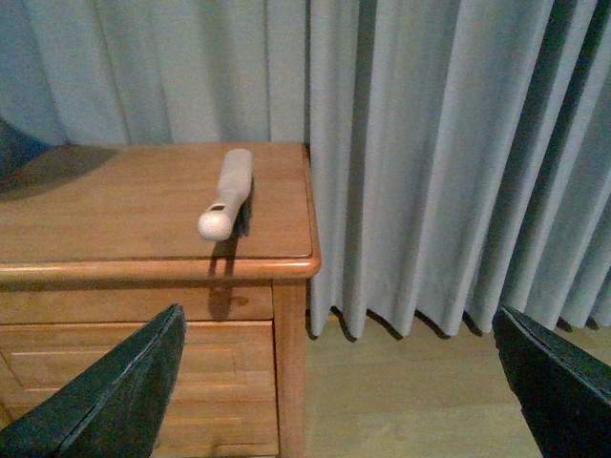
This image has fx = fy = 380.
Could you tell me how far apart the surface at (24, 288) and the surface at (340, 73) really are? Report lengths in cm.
56.9 centimeters
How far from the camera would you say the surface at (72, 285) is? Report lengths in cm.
41.8 centimeters
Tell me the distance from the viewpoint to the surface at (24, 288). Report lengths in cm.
41.6 centimeters
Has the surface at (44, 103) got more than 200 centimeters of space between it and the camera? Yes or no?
no
